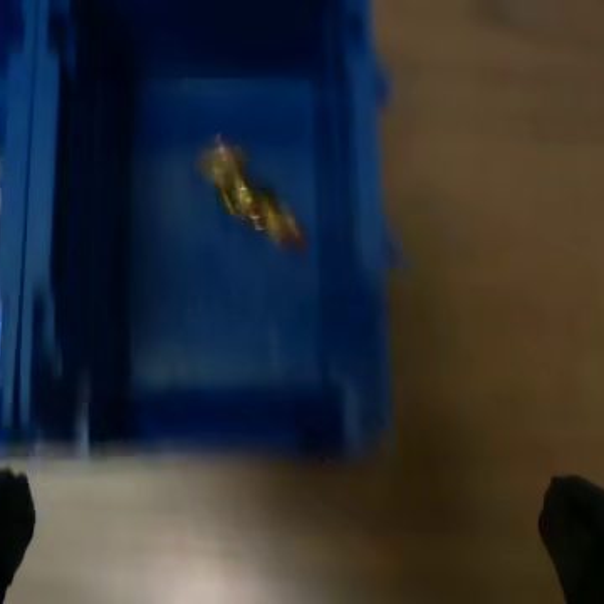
> To drag the blue plastic tray at (x=207, y=329) away from the centre of the photo, which way should it be pulled, left or right?
Left
> After mirroring the image left-to-right, is the blue plastic tray at (x=207, y=329) on the left or right side?
Right
